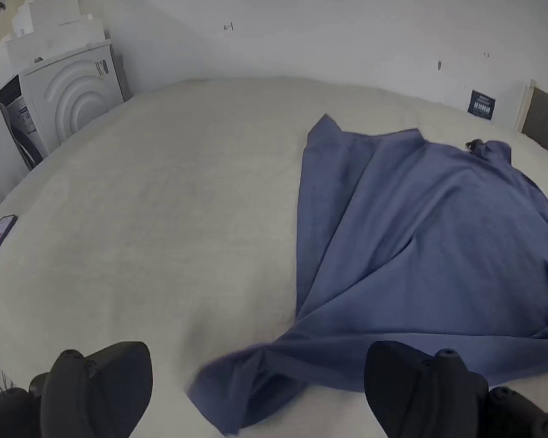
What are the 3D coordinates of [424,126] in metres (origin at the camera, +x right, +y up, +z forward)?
(0.398, 0.251, 0.522)

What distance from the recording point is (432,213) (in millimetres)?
263

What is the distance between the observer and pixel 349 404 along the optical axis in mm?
134

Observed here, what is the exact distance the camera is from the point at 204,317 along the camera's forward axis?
186 mm

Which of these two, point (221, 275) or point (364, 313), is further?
point (221, 275)

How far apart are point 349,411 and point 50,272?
0.37m

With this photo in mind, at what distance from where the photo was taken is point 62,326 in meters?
0.17

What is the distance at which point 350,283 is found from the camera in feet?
0.67

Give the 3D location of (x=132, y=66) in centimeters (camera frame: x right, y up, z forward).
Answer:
(-75.0, 86.4, 98.4)

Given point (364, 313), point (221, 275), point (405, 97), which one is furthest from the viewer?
point (405, 97)

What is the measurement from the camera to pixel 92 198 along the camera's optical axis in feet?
1.04

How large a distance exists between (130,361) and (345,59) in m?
1.19

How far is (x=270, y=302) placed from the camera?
0.20m

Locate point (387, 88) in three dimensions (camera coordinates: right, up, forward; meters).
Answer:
(0.536, 0.615, 0.935)

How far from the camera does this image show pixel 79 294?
194 mm

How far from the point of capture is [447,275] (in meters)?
0.20

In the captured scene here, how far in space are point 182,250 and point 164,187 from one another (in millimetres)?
133

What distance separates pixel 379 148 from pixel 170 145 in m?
0.38

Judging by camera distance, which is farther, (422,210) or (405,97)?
(405,97)

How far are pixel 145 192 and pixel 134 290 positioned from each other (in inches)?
6.61

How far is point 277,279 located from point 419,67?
3.931ft

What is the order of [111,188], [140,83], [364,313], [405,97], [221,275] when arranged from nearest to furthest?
[364,313], [221,275], [111,188], [405,97], [140,83]

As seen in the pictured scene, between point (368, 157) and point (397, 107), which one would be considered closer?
point (368, 157)
